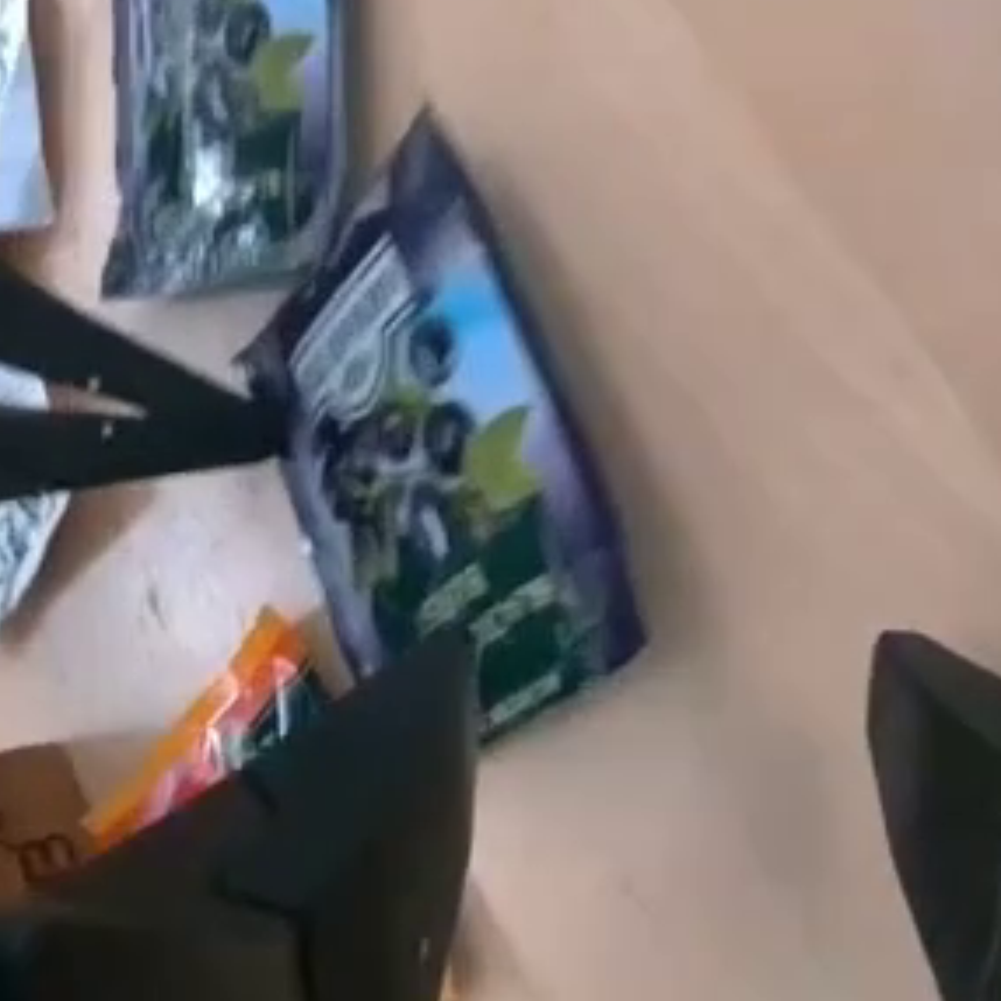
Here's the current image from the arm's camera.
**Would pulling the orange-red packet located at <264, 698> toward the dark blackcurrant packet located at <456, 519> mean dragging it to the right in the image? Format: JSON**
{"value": "yes"}

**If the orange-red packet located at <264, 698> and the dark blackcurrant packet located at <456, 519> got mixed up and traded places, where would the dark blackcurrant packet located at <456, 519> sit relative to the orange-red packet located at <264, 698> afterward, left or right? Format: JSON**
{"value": "left"}

